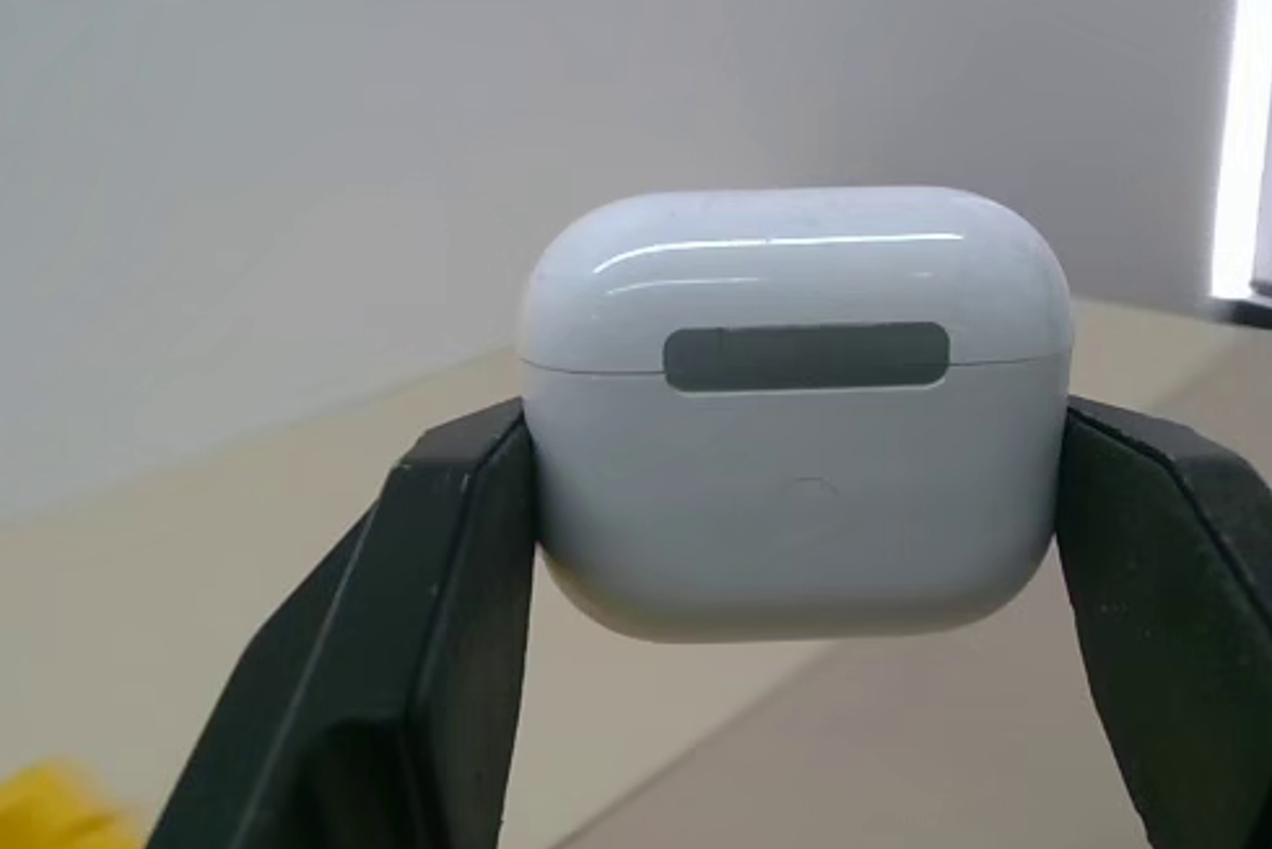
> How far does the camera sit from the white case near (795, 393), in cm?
about 8.8 centimeters
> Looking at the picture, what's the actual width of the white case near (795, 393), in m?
about 0.047 meters
